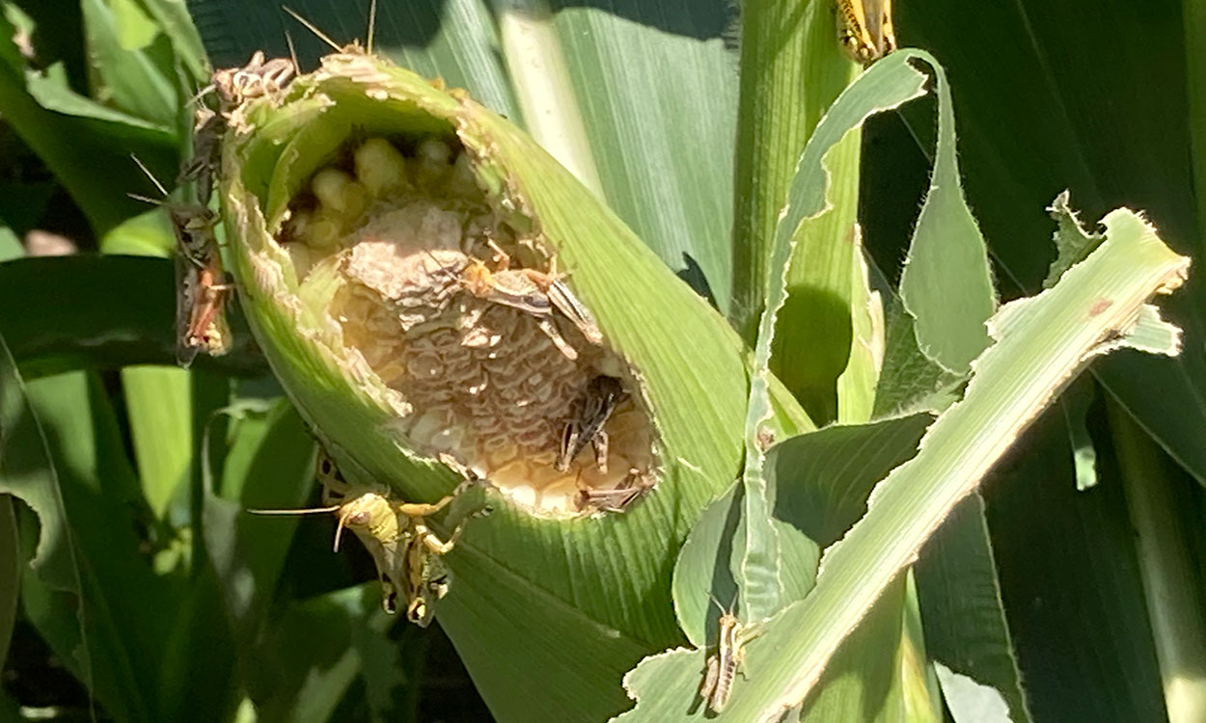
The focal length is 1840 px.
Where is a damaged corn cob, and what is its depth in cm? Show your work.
Location: (483, 345)
Edge pixels: (281, 94), (676, 634)
Span in the image = sqrt((676 - 281)**2 + (634 - 94)**2) = 669 px
Real span ~ 13.6 cm
Distance from the camera = focal length * real span / span in the image = 1840 * 13.6 / 669 = 37.4 cm
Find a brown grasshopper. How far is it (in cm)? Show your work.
Location: (392, 539)
Edge pixels: (317, 468), (448, 589)
Span in the image = sqrt((448 - 317)**2 + (589 - 468)**2) = 178 px
Real span ~ 3.8 cm
Distance from the camera = focal length * real span / span in the image = 1840 * 3.8 / 178 = 39.3 cm
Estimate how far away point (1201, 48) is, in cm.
52.4
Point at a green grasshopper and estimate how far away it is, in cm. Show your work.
Location: (724, 660)
Edge pixels: (713, 712), (734, 615)
Span in the image = sqrt((734 - 713)**2 + (712 - 615)**2) = 99 px
Real span ~ 1.9 cm
Distance from the camera = focal length * real span / span in the image = 1840 * 1.9 / 99 = 35.3 cm
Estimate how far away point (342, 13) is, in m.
0.53
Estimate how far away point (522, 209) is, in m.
0.36
